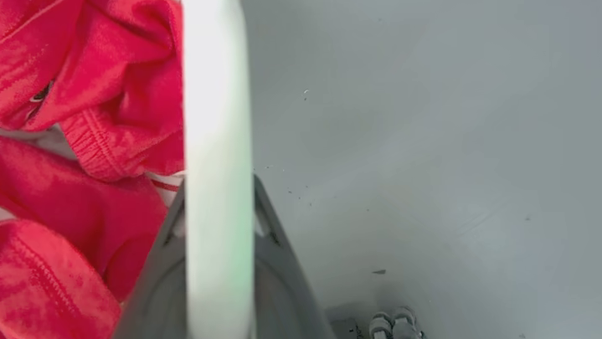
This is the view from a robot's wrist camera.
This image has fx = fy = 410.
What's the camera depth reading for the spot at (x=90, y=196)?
0.186 m.
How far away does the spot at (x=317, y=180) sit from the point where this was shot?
0.429 m.
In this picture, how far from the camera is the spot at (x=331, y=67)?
0.403 m.
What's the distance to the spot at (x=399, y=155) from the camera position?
0.431 m.
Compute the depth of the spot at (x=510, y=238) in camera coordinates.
0.446 m.
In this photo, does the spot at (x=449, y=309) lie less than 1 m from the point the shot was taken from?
Yes.
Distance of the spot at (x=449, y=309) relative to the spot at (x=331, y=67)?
0.279 m.
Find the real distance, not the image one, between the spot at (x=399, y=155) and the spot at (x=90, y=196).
0.314 m.
